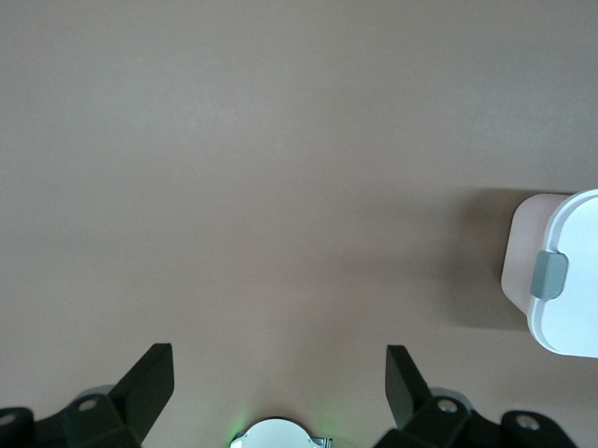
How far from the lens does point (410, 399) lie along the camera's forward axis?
114 mm

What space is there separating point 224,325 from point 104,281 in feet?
0.769

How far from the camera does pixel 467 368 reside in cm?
68.2

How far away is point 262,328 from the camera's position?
2.206 ft

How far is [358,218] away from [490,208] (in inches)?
8.91

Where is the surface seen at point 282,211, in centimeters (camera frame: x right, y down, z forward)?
(-3.3, -2.9, 62.6)

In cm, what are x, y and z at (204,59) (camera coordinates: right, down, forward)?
(-15.7, -27.1, 57.7)

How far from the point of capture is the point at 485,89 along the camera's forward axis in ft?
1.897

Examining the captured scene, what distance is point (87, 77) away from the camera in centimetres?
58.6

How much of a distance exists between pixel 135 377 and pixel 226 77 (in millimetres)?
550

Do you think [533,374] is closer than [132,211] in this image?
No

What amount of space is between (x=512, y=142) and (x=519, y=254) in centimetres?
18.5

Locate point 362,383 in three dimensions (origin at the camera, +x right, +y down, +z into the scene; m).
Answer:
(0.115, 0.298, 0.692)

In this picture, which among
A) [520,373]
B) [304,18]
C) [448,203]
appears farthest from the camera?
[520,373]

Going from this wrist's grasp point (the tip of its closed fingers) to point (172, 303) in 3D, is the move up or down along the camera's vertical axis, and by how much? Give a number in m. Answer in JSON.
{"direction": "down", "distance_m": 0.078}

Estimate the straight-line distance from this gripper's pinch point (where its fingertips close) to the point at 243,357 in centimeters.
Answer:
56.3

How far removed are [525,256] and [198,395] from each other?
2.075ft

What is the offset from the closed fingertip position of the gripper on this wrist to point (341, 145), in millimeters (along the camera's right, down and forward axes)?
(76, -200, 437)

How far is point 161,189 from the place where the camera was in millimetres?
622

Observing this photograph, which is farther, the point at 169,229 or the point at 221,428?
the point at 221,428

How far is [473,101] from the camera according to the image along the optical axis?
0.583 metres

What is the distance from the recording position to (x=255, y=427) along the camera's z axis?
708 millimetres

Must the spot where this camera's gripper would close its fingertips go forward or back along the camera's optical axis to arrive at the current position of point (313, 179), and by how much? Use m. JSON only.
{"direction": "forward", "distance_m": 0.450}

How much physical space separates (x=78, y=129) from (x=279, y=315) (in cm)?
47.3

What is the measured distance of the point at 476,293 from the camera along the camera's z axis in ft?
2.133

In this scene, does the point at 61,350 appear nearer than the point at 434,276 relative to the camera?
No

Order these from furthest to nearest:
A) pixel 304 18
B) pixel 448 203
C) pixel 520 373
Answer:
pixel 520 373, pixel 448 203, pixel 304 18
